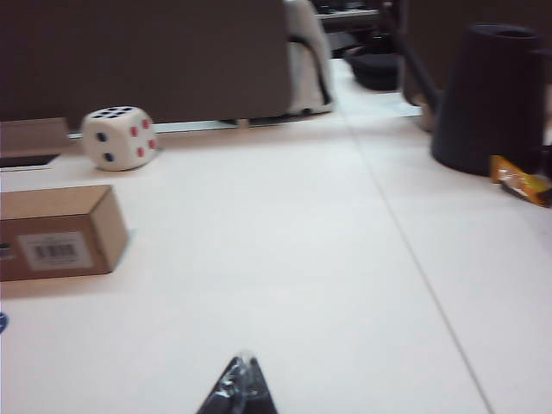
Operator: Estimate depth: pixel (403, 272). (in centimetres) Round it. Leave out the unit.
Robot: 35
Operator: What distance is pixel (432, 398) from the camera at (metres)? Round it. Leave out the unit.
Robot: 0.25
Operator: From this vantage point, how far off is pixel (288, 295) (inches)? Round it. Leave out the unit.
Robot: 13
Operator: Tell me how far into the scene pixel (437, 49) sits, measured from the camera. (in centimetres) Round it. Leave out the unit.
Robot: 66
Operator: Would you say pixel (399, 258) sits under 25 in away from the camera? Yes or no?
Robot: Yes.
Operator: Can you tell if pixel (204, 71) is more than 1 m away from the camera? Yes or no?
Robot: No.
